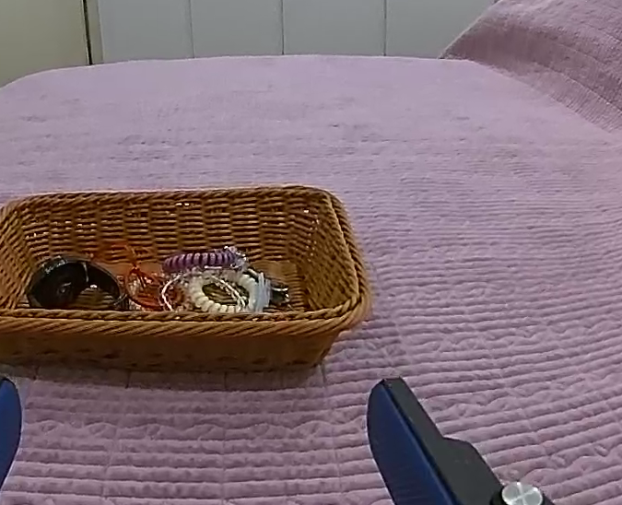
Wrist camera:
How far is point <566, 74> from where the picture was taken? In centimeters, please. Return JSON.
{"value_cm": 113.5}
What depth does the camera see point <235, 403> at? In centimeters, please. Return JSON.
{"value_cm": 34.3}
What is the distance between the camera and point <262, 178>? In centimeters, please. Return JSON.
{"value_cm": 67.3}
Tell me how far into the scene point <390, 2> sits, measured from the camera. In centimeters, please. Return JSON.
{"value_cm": 205.9}
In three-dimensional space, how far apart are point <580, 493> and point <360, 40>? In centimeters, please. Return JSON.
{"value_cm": 207.4}
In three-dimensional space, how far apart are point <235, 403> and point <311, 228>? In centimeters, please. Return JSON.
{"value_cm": 17.9}
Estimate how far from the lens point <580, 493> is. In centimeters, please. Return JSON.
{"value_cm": 28.2}
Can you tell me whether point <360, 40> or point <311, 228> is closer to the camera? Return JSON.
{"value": "point <311, 228>"}
